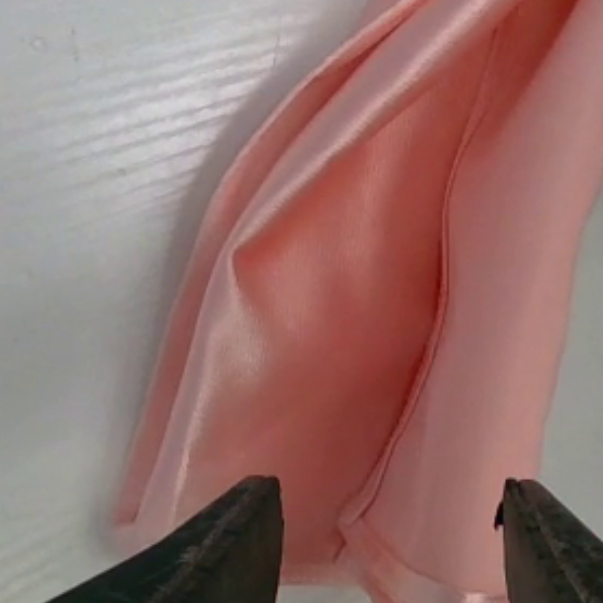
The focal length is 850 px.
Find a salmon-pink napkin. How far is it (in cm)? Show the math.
Pixel: (363, 345)
Endpoints: (238, 160), (573, 256)
Size in the image = √((573 − 238)² + (256 − 160)²) = 348 px
Actual size ≈ 9.3 cm
Distance from the camera = focal length × actual size / size in the image = 850 × 9.3 / 348 = 22.7 cm
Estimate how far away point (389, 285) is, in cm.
24.0
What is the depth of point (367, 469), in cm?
24.8
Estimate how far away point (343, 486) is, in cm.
24.4
